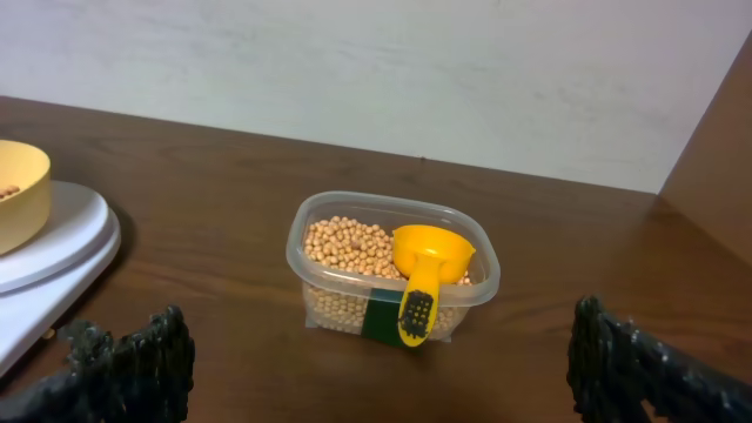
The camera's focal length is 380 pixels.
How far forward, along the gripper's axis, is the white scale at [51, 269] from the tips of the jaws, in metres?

Approximately 0.149 m.

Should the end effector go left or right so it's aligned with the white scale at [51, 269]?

Left.

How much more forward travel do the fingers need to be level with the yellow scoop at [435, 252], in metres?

Approximately 0.188 m.

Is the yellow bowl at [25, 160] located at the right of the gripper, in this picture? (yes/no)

No.

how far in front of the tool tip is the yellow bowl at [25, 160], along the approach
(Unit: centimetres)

Approximately 21.6 cm.

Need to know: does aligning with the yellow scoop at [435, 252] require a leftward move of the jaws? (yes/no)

No.

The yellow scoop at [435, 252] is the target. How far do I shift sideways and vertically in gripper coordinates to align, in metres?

Right 0.048 m, down 0.084 m.

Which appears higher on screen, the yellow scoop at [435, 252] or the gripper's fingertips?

The yellow scoop at [435, 252].

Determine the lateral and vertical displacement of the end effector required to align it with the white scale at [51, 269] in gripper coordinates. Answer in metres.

Left 0.225 m, down 0.076 m.

